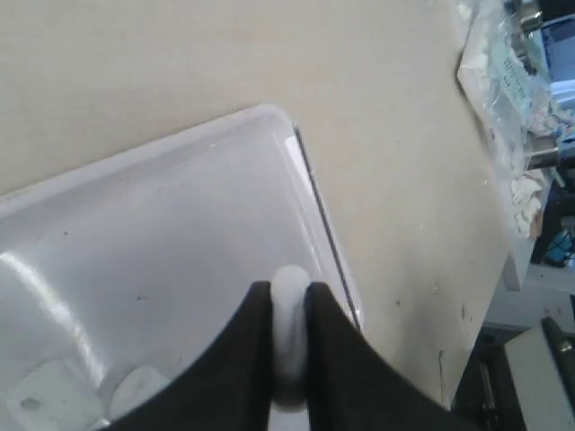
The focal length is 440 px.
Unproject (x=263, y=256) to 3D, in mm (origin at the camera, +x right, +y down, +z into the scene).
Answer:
(-14, 38, 271)

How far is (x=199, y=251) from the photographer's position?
232 millimetres

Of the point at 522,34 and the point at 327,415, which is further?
the point at 522,34

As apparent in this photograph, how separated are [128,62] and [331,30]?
0.760 feet

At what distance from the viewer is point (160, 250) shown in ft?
0.699

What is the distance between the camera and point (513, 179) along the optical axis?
0.902 metres

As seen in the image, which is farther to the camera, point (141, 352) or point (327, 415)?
point (141, 352)

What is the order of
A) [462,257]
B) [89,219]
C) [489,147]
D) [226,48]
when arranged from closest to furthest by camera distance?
[89,219], [226,48], [462,257], [489,147]

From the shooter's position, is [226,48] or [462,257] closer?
[226,48]

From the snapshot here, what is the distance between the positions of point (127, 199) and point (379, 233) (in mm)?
262

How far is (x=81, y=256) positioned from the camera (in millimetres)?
183

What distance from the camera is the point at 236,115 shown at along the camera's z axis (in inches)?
10.46

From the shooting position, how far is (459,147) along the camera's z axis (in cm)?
66.4

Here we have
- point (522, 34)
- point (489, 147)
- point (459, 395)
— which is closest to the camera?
point (459, 395)

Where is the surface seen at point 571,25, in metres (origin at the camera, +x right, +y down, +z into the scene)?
(3.061, -1.817, 4.782)

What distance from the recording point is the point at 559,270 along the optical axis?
1511mm

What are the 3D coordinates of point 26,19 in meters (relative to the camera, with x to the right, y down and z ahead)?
(-0.108, -0.073, 0.185)

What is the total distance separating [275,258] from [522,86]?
28.75 inches

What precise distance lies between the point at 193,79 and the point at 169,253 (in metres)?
0.102

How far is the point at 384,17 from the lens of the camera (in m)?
0.509

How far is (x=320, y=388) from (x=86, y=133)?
168mm

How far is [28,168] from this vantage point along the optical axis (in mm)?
175

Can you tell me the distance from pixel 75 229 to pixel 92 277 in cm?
2.1
